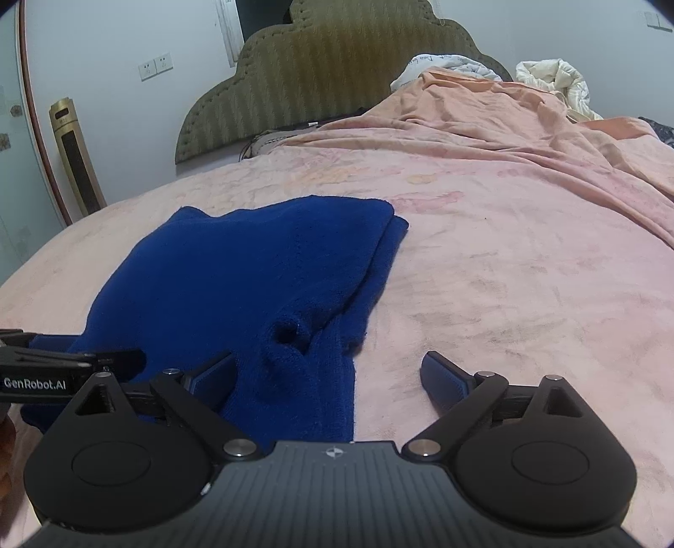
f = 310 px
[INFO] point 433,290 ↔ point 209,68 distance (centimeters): 155.7
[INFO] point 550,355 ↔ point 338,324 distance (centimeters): 11.2
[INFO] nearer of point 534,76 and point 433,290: point 433,290
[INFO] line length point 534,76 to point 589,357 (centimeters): 74.2
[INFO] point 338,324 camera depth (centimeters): 16.2
